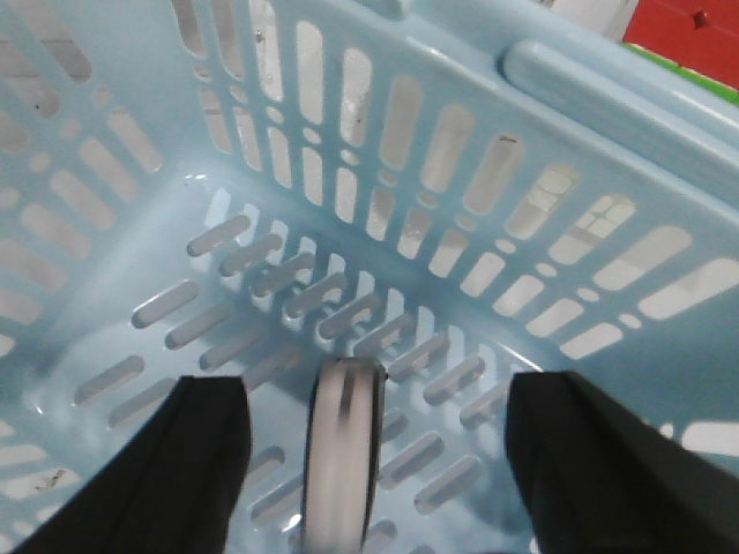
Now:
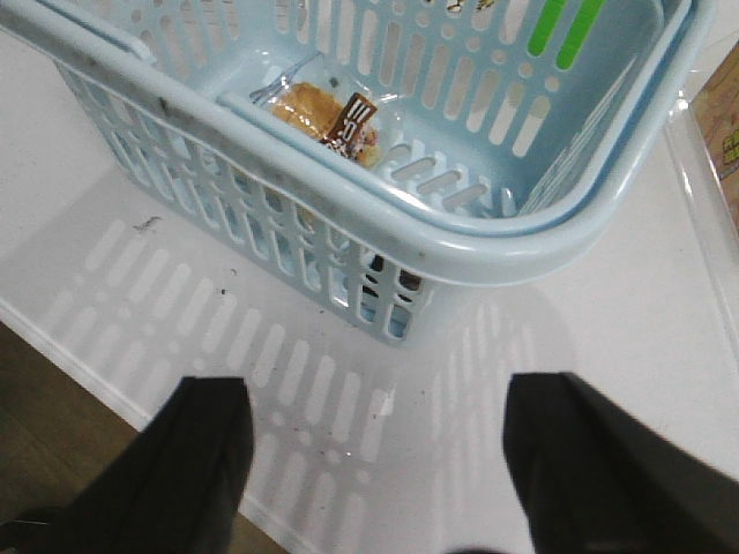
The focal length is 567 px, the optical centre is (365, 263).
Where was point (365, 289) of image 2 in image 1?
out of view
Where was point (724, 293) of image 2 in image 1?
out of view
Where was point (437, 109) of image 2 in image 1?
[450, 281]
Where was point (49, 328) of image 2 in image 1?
out of view
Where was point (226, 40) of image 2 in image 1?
[142, 182]
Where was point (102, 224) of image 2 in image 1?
out of view
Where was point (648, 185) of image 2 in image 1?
out of view
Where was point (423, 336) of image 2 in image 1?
out of view
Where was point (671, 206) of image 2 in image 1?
out of view
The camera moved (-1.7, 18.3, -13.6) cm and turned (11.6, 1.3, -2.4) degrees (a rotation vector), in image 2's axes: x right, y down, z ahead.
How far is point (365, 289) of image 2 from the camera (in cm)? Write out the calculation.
In image 1: out of view, so can't triangulate
Depth by eye ≈ 32.8 cm
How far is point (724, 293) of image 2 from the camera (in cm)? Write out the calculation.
In image 1: out of view, so can't triangulate
Depth by eye ≈ 40.1 cm
